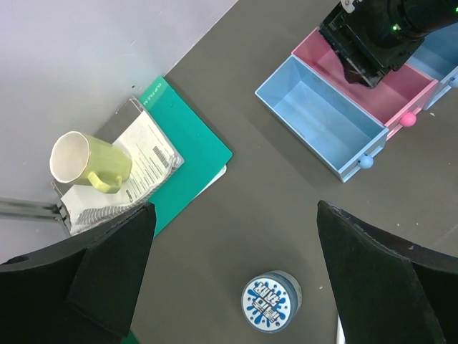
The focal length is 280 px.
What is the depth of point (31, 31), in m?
0.378
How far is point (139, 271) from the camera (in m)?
0.127
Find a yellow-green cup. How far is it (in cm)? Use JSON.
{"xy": [88, 163], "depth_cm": 41.8}
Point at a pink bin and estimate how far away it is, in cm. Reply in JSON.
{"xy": [399, 97], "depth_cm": 38.7}
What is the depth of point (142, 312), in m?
0.464
